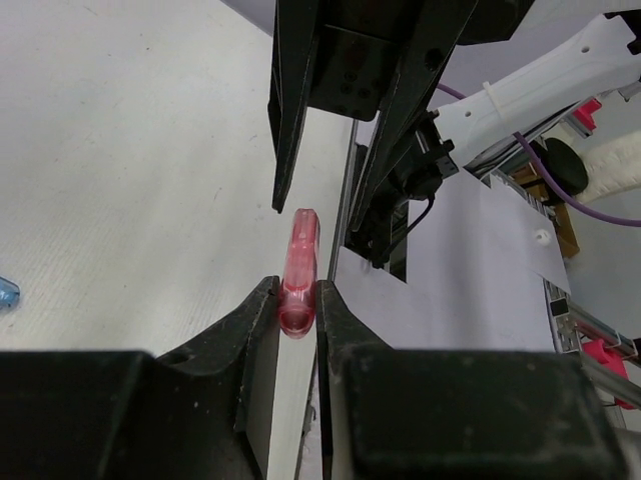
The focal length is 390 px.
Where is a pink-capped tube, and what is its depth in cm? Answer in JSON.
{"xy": [296, 300], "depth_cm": 12.6}
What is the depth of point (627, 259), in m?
2.11
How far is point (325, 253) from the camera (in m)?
0.49
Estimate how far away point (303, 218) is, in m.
0.18
